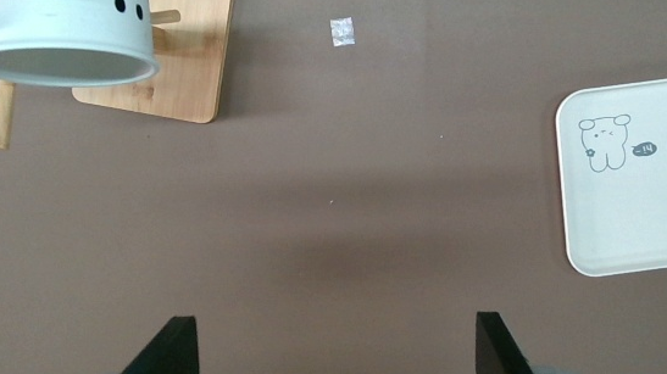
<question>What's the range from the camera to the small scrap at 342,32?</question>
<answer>0.527 metres</answer>
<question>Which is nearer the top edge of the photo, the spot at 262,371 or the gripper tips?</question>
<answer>the gripper tips</answer>
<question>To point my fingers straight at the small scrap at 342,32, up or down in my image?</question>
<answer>up</answer>
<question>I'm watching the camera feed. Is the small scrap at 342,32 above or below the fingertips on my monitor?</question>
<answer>above</answer>
